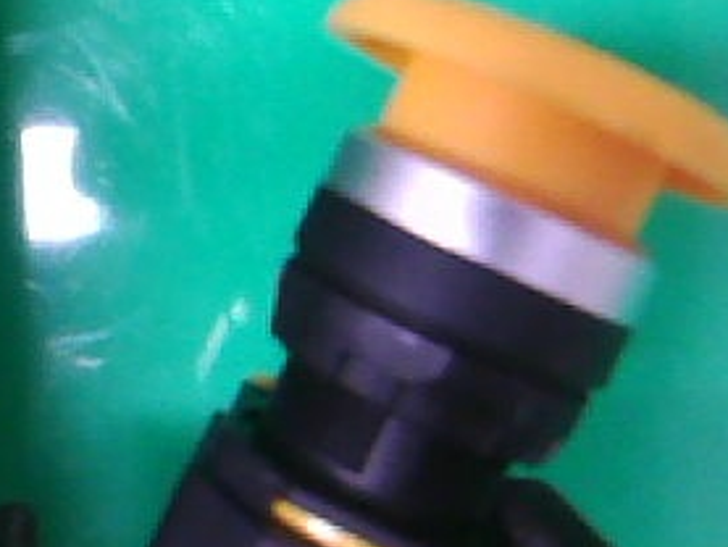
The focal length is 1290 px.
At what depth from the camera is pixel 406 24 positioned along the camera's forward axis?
0.103 meters

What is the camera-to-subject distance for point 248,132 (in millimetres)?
163

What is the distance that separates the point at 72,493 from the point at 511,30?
92mm

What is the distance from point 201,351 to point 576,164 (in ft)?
0.247

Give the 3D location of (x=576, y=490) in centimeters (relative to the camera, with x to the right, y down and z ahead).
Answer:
(2.7, 2.8, 17.2)

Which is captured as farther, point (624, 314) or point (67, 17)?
point (67, 17)

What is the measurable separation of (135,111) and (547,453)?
0.259 ft

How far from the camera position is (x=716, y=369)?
17.5 centimetres

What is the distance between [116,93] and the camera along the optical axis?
16.1 centimetres

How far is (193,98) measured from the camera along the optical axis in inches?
6.37

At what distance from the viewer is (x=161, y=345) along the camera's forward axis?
16.3 cm

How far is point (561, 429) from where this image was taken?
10.4 cm

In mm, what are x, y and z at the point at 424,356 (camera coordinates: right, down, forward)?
(4, 6, 97)

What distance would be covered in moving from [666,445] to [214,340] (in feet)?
0.199

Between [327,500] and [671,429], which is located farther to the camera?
[671,429]

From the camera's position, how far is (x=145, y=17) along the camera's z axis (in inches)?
6.32

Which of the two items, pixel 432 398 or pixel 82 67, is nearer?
pixel 432 398

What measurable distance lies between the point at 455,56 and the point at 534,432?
0.030 m

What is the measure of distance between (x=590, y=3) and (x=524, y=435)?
0.084m

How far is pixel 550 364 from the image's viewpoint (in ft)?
0.325

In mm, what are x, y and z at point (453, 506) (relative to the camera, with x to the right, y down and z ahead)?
(7, 18, 101)
